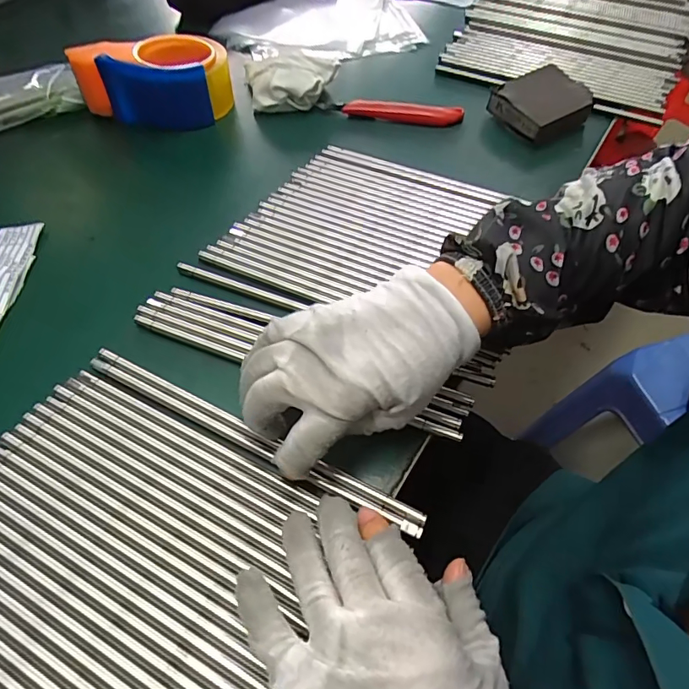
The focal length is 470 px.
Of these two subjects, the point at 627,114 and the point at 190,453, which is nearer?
the point at 190,453

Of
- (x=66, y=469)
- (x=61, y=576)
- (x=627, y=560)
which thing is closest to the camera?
(x=627, y=560)

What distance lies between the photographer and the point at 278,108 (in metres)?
0.487

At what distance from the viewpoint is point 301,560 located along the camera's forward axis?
0.237m

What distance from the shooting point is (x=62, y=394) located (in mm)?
313

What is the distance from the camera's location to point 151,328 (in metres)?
0.344

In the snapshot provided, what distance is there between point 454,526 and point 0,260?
44.6cm

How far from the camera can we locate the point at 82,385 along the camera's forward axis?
0.317 meters

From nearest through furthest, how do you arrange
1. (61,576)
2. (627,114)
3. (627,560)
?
(627,560) → (61,576) → (627,114)

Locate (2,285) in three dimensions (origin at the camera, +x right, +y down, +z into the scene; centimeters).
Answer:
(-26.6, -4.6, 36.7)

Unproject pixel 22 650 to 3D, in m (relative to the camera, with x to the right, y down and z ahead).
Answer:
(-0.161, 0.153, 0.236)

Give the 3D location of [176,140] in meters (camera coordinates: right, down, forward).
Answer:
(-0.174, -0.210, 0.488)

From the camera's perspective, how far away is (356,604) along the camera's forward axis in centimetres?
21.3

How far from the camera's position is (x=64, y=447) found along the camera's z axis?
295 millimetres

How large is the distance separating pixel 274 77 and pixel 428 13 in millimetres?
299

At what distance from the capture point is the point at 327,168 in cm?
43.9

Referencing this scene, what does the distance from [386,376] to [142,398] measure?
17.0cm

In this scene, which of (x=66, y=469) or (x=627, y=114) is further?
(x=627, y=114)

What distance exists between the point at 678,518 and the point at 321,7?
0.714m

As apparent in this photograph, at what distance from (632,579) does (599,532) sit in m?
0.066

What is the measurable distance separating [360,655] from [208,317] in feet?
0.778

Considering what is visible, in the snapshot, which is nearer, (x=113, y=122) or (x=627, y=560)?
(x=627, y=560)

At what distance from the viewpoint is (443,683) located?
194mm
